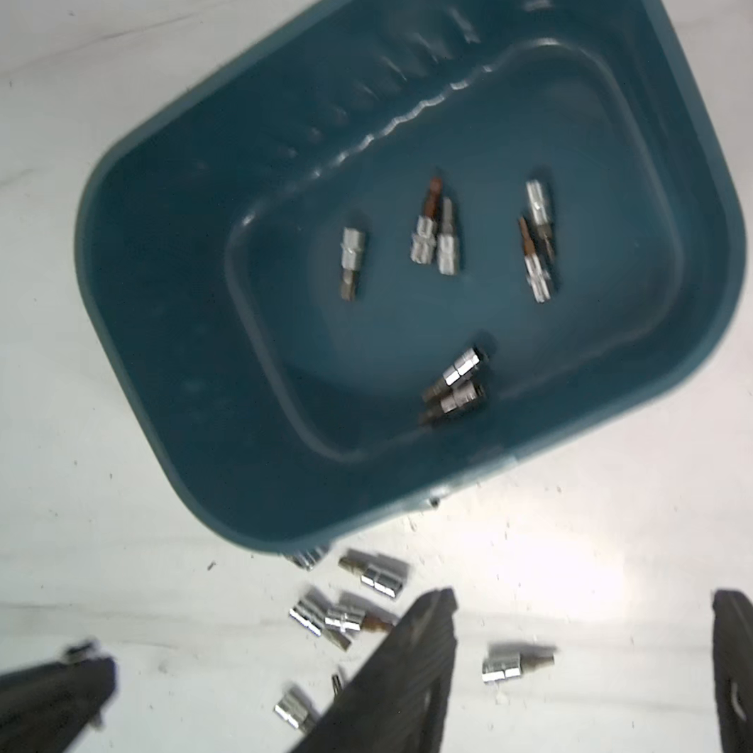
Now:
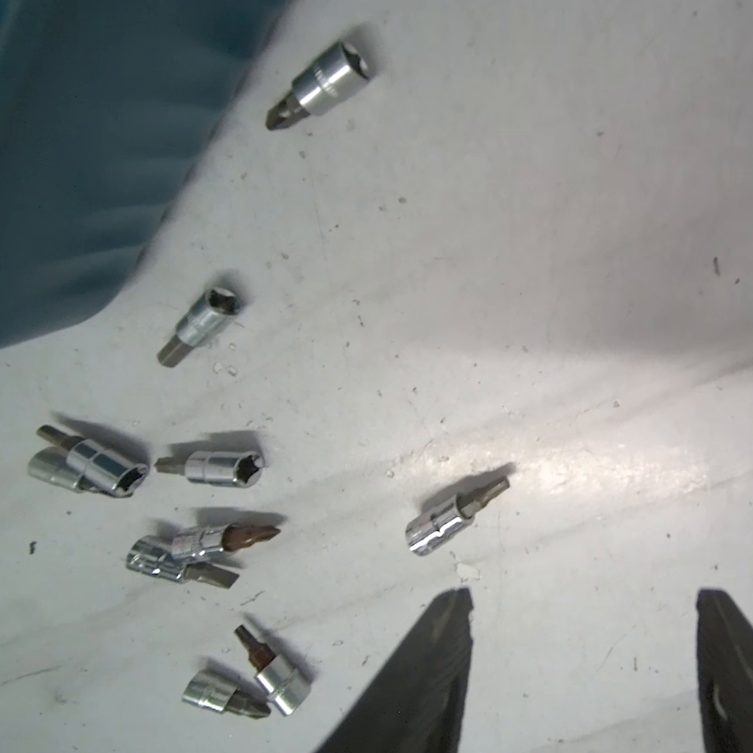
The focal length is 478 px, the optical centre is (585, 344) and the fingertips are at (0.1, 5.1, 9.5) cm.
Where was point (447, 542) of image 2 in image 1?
[504, 682]
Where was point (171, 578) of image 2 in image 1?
[312, 631]
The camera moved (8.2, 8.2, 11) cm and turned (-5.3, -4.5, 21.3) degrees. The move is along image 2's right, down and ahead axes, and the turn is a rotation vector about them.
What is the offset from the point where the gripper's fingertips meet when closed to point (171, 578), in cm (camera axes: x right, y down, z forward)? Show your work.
In image 1: (312, 631)
Lens distortion: small
Corrected for the turn = (312, 631) rotated by (5.3, 4.5, -21.3) degrees = (475, 632)
Parallax in x = 475 - 171 = 304 px
Pixels from centre = 475 - 585 = -110 px
Depth = (focal length × move right - pixels from centre × move ahead) / parallax = (478 × 8.2 - (-110) × 11) / 304 = (3919.6 - (-1210)) / 304 = 5129.6 / 304 = 16.9 cm
Right of the camera ≈ -14.7 cm
Down from the camera ≈ 7.8 cm
From the fingertips = (right, down, depth) - fingertips = (-14.7, 7.8, 16.9) - (0.1, 5.1, 9.5) = (-14.8, 2.7, 7.4) cm
Between the fingers? no
